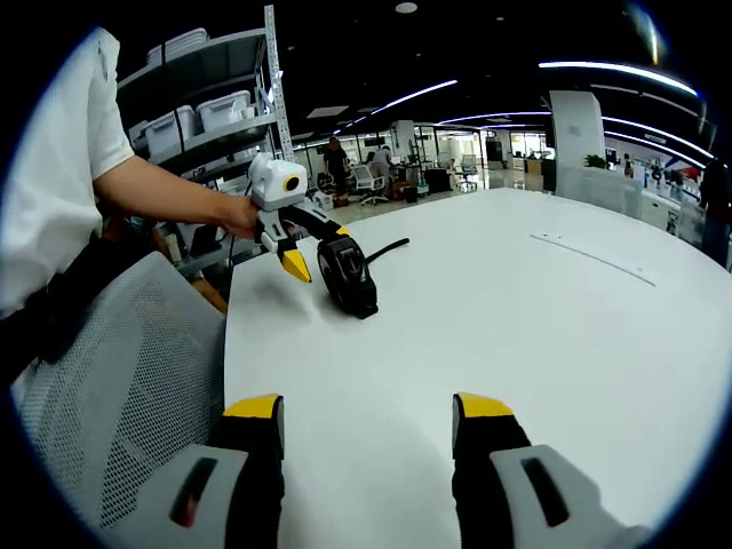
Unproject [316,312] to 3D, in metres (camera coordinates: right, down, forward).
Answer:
(-0.071, 0.039, 0.311)

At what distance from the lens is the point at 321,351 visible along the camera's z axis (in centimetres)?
24.2

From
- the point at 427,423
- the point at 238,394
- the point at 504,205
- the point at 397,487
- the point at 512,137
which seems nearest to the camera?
the point at 397,487

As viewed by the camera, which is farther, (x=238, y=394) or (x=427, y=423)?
(x=238, y=394)

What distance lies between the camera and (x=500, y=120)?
4.465 m

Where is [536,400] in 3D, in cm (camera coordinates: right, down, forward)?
(13.0, 9.2, 13.9)

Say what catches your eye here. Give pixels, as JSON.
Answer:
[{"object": "grey mesh chair", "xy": [114, 378]}]

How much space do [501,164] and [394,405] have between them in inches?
258.72

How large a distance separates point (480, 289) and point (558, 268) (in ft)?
0.510

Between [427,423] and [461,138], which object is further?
[461,138]

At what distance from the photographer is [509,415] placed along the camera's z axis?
7.2 cm

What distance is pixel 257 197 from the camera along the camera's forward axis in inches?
12.32

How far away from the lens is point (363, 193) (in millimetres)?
4920

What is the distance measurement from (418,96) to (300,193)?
571.8cm

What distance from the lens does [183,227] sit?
100.3cm

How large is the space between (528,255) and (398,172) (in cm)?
491.5

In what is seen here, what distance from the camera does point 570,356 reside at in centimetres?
16.2

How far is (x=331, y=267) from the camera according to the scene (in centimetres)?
28.1
